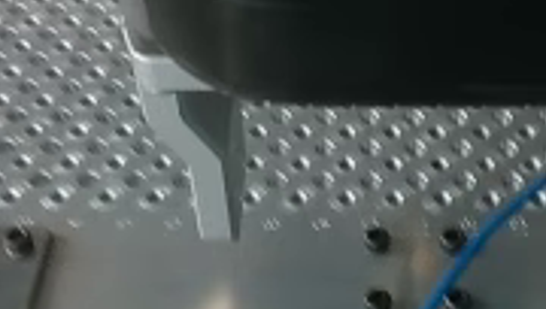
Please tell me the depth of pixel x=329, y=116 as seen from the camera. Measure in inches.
About 16 in from the camera.
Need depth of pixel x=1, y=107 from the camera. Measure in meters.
Approximately 0.43 m.
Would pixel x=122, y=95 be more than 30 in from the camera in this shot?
No.
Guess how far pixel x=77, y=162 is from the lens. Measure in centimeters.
That's 41 cm.
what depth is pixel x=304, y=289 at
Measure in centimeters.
35 cm from the camera.
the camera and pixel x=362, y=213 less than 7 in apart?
No.
